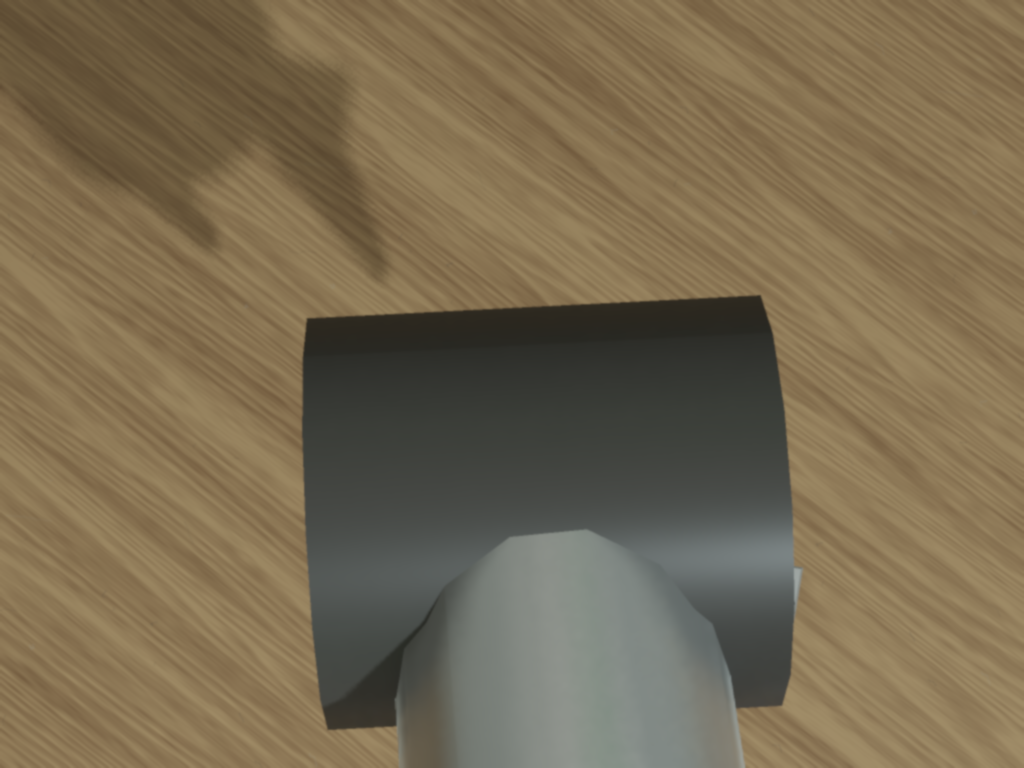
### Which has the larger depth value, the spot at pixel (896, 407) or the spot at pixel (421, 706)?
a) the spot at pixel (421, 706)
b) the spot at pixel (896, 407)
b)

### The spot at pixel (499, 513) vs the spot at pixel (665, 289): is the first one nearer the camera?
a) Yes
b) No
a)

### Estimate, in the real 3D scene, the distance from the spot at pixel (665, 289) to the spot at pixel (594, 316).
a) 25.4cm
b) 55.7cm
b)

### What's the spatial distance between the spot at pixel (421, 706) and the spot at pixel (499, 513)?
a) 3.0cm
b) 1.7cm
c) 0.9cm
a)

### farther from camera: the spot at pixel (997, 338) than the spot at pixel (726, 658)?
a) No
b) Yes
b)

### Find the real distance, not the image one, between the spot at pixel (726, 658) and the spot at pixel (896, 407).
a) 56.7cm
b) 93.4cm
c) 153.7cm
d) 253.1cm
a)

### Let me know the depth of the spot at pixel (594, 316).
a) 38.1cm
b) 74.8cm
c) 146.9cm
a)

